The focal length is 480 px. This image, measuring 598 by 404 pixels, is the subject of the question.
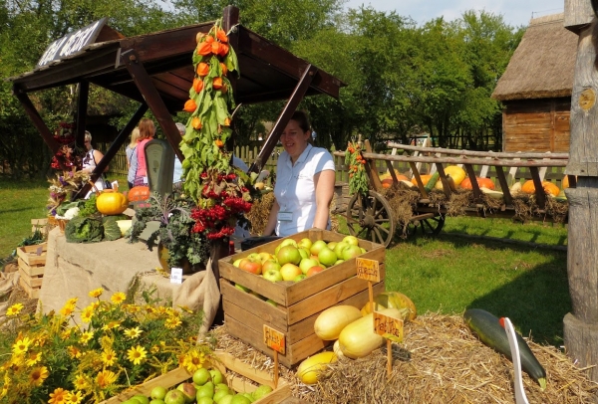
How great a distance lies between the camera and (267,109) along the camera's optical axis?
64.1 ft

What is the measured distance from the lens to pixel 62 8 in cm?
1838

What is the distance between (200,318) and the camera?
282 cm

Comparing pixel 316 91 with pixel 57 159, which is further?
pixel 57 159

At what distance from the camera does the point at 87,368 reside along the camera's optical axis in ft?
7.48

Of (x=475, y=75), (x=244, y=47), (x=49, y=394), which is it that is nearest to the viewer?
(x=49, y=394)

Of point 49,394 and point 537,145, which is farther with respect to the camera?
point 537,145

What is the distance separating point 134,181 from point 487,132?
29835 mm

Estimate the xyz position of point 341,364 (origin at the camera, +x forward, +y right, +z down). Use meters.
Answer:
(2.10, 0.19, 0.72)

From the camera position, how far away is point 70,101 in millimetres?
17328

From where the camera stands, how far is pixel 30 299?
5.30 metres

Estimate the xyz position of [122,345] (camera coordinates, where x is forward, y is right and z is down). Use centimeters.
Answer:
(243, -90, 73)

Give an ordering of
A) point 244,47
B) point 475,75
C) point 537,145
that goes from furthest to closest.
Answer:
point 475,75 > point 537,145 > point 244,47

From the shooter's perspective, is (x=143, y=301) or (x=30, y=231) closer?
(x=143, y=301)

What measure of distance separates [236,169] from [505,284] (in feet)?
14.2

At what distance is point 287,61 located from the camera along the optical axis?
313 cm

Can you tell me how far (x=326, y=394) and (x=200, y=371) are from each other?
75 cm

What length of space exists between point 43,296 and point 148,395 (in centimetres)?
294

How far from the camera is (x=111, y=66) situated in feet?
10.0

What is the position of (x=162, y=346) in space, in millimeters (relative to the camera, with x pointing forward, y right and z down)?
(2520, -718, 765)

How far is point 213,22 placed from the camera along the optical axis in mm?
2621

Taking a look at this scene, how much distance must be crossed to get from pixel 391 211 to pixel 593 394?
16.6 feet

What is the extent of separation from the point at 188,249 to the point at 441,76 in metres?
22.5
